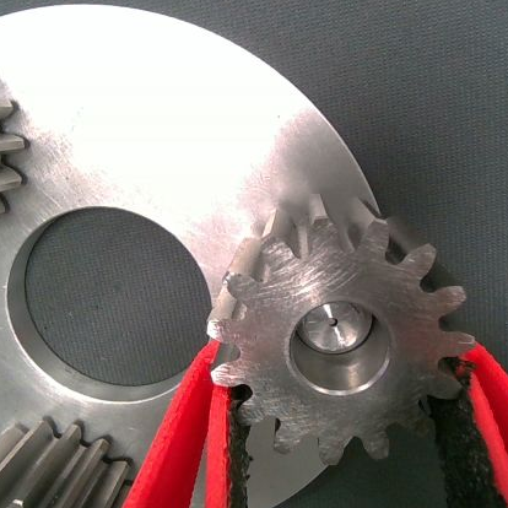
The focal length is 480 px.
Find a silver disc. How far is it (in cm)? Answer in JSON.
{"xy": [149, 118], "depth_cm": 10.2}
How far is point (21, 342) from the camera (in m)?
0.116
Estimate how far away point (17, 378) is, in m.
0.118
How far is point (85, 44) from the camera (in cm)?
9.9
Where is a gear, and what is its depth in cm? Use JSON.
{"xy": [329, 318], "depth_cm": 8.4}
